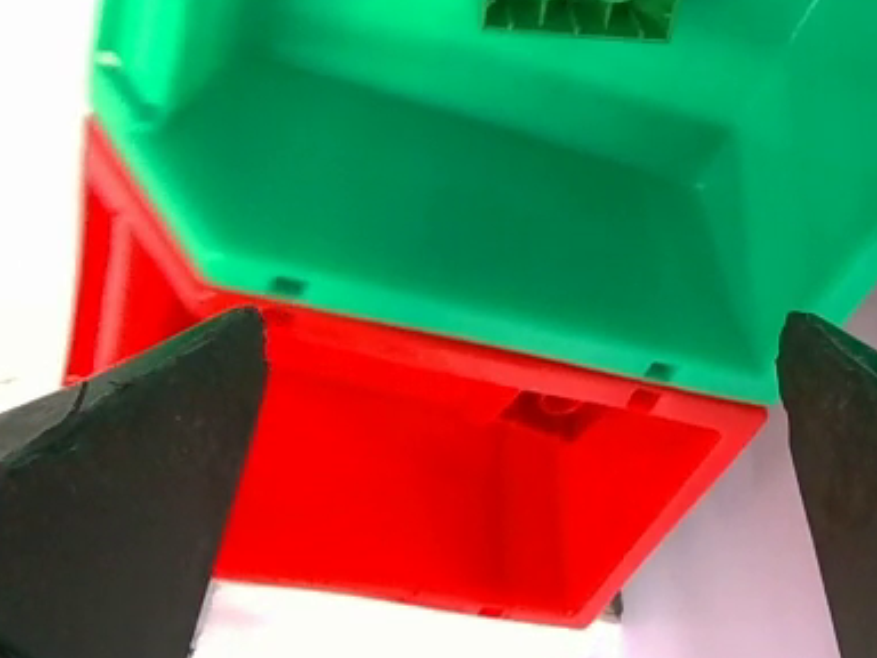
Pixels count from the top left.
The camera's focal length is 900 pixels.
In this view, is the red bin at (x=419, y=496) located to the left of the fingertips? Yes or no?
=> Yes.
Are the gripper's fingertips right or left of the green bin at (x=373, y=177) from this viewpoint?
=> Right.
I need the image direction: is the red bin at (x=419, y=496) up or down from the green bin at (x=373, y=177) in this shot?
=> Down.
